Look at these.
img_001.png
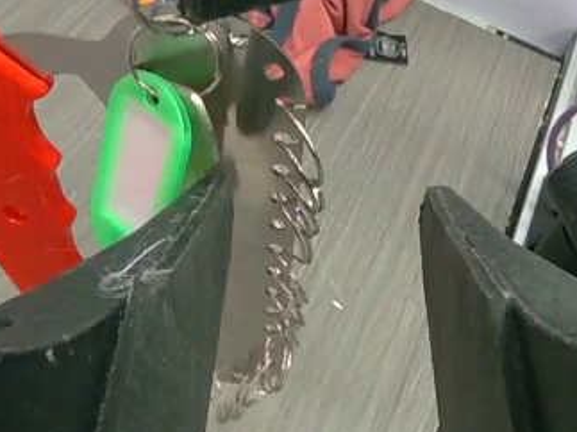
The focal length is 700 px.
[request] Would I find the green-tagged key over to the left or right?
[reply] Left
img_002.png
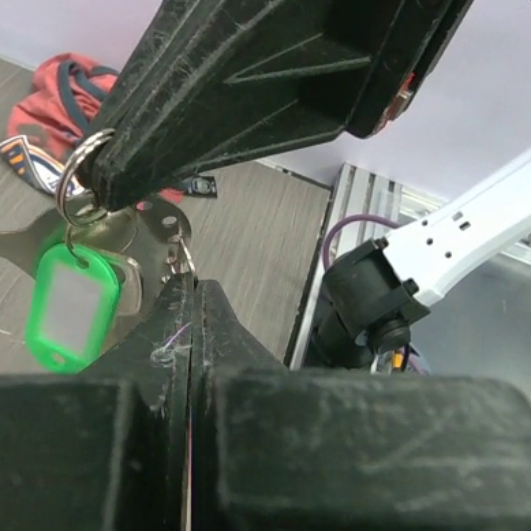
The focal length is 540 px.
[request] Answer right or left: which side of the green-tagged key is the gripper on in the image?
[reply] Right
